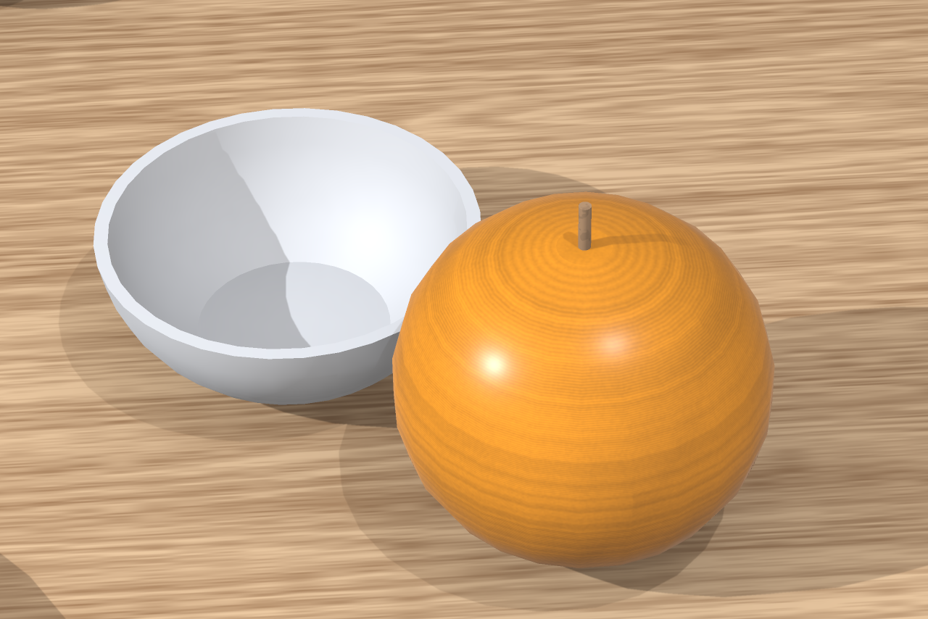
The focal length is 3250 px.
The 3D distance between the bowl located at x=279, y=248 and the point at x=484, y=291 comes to 11.2 cm.
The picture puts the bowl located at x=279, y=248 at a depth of 72.9 cm.
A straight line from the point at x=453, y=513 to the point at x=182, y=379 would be 9.0 cm long.
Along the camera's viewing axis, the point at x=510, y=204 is 74.9 cm out.
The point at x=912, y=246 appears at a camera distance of 73.6 cm.
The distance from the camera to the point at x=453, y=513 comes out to 64.3 cm.
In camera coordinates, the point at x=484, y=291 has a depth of 62.7 cm.
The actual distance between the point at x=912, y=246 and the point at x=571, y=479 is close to 14.9 cm.
